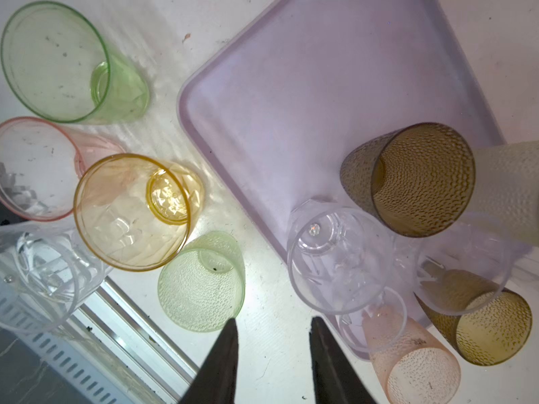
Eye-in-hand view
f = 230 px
Horizontal move in the image needed to bring the tray at pixel [334, 72] to the pale green dimpled tumbler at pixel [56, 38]: left.
The vertical direction in the image that takes the gripper toward the tray at pixel [334, 72] is up.
Gripper direction (vertical, image) to get away from the pale green dimpled tumbler: down.
